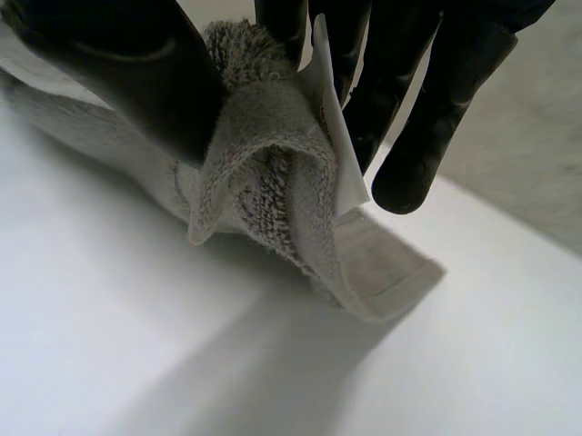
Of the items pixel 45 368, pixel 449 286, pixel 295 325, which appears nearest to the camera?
pixel 45 368

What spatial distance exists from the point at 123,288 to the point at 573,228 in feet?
2.09

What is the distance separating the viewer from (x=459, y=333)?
315mm

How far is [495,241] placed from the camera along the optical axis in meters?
0.51

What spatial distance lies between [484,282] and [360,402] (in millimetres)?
256

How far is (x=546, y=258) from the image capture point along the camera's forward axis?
51.5 cm

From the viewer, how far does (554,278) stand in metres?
0.47

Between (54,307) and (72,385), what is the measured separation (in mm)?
51

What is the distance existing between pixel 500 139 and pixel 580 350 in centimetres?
33.3

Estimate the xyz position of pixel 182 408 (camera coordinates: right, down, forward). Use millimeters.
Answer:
(-58, 106, 194)

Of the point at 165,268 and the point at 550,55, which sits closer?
the point at 165,268

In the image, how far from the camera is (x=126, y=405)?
0.19 m

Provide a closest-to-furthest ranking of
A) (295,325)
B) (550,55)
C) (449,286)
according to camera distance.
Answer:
(295,325), (449,286), (550,55)

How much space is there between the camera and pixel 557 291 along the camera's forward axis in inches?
17.70

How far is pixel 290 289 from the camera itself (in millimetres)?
285

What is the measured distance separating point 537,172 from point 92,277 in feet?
2.03

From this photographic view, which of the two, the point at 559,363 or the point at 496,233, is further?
the point at 496,233

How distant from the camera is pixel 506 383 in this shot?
289 millimetres

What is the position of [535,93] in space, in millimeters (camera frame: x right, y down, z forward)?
(365, -180, 523)

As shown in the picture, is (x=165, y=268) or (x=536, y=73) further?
(x=536, y=73)

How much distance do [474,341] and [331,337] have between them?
0.14 m

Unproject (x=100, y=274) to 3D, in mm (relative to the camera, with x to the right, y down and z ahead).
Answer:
(-126, 40, 240)

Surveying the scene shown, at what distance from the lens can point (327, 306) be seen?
0.28m
